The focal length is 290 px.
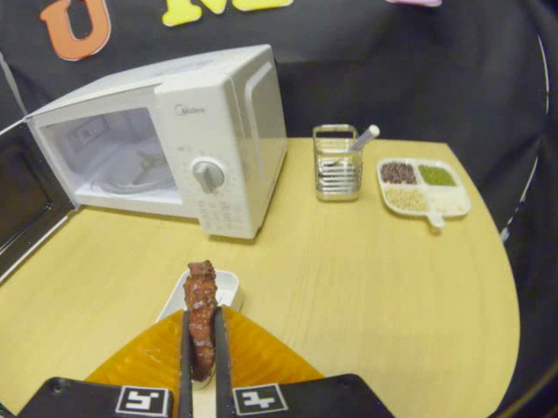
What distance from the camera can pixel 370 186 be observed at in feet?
1.615

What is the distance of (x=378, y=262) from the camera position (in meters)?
0.360

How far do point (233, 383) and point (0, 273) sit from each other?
1.824 feet

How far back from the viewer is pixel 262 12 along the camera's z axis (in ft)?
1.735

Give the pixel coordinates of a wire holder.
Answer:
(337, 163)

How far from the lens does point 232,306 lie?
0.285 m

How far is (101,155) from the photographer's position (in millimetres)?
558

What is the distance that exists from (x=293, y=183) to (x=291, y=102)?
0.303 metres

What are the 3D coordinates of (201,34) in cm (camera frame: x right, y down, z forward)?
(-16.2, -51.5, 58.1)

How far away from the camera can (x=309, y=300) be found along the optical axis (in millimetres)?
323

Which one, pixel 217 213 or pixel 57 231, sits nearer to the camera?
pixel 217 213

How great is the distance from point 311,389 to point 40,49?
110.1cm

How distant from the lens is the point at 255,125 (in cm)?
34.5

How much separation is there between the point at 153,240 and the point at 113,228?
105mm

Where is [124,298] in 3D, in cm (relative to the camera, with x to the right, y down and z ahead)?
(-20.1, 14.3, 32.4)

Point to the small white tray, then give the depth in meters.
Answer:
(225, 285), 0.302 meters

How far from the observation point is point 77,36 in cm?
53.7

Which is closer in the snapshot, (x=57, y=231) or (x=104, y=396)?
(x=104, y=396)

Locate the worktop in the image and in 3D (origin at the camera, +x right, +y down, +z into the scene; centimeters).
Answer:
(374,291), at (12.5, 11.2, 32.5)

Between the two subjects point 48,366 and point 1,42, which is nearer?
point 48,366
